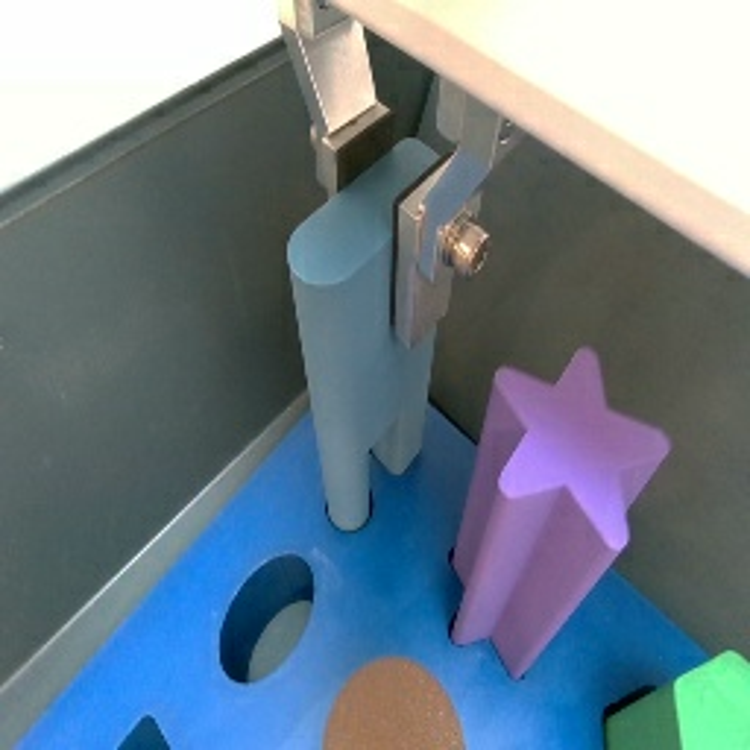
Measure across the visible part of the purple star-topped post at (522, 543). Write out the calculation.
Physical size ~ 9.8 cm
Edges: (480, 637), (599, 373)
Apparent size = sqrt((599 - 480)**2 + (637 - 373)**2) = 290 px
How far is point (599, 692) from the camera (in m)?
0.176
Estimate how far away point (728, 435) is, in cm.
20.9
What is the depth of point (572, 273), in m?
0.246
